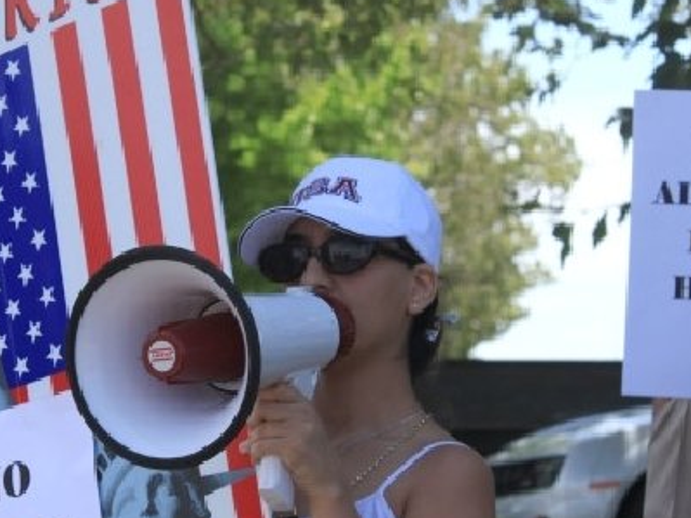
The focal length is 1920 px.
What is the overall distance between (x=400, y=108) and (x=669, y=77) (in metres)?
14.1

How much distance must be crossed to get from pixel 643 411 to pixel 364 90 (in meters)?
6.18

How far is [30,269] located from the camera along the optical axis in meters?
3.66

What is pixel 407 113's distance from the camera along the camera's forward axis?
23.2 meters

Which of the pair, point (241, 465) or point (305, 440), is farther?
point (241, 465)

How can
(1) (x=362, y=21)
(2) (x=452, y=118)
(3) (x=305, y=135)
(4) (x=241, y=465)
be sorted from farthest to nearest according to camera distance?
(2) (x=452, y=118) → (3) (x=305, y=135) → (1) (x=362, y=21) → (4) (x=241, y=465)

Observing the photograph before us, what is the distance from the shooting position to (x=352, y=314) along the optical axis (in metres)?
3.02

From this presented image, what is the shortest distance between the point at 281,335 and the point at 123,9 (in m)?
1.12

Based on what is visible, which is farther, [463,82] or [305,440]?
[463,82]

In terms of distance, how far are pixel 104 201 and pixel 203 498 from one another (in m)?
0.60

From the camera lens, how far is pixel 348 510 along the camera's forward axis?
2.76 metres

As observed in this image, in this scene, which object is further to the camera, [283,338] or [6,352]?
[6,352]

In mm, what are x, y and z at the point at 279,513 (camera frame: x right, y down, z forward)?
(-95, 369, 2785)

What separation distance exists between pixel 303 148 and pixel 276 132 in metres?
0.90

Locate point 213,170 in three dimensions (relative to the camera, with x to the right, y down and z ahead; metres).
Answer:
(-0.25, -0.17, 3.65)

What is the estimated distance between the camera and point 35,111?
12.1 feet

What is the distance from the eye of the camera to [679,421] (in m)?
4.71

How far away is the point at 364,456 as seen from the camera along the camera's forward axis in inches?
122

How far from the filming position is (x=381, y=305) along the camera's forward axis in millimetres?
3078

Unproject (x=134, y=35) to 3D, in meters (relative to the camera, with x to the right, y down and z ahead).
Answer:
(-0.40, -0.42, 3.62)

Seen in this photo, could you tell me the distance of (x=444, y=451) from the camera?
303cm

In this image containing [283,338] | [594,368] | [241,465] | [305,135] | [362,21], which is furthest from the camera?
[594,368]

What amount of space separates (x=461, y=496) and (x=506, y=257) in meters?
29.2
